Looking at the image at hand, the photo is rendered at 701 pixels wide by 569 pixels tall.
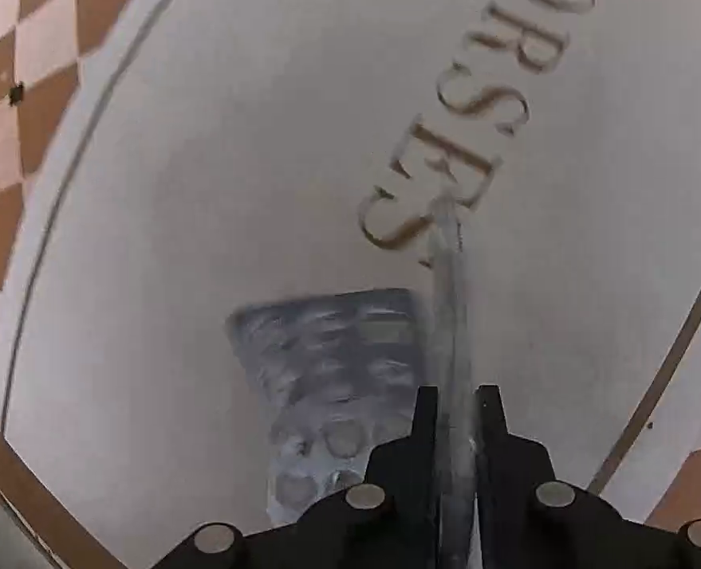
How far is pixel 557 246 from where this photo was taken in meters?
0.119

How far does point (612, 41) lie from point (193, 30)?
0.138 m

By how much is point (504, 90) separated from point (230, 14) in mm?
97

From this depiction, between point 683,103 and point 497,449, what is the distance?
0.110 m

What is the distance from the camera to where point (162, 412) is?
0.148 m

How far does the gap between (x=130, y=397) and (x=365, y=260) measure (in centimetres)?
9.3

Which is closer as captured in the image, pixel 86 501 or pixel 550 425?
pixel 550 425

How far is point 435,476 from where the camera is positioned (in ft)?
0.272

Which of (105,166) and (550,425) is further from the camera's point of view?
(105,166)

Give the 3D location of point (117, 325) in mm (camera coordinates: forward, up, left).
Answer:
(153, -14, 80)

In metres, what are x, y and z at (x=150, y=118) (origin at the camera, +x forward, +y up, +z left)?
(0.152, 0.055, 0.071)

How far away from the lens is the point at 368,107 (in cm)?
13.2

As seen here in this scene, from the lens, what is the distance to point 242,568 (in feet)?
0.218

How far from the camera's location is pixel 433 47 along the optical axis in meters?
0.126

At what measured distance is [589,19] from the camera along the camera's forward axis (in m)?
0.116

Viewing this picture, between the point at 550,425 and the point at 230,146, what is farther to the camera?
the point at 230,146

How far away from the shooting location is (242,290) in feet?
0.465

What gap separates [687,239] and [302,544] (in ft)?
0.392

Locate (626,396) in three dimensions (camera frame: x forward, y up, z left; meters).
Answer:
(0.115, -0.031, -0.073)

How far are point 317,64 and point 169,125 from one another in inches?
2.11

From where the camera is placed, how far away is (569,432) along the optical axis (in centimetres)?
11.8
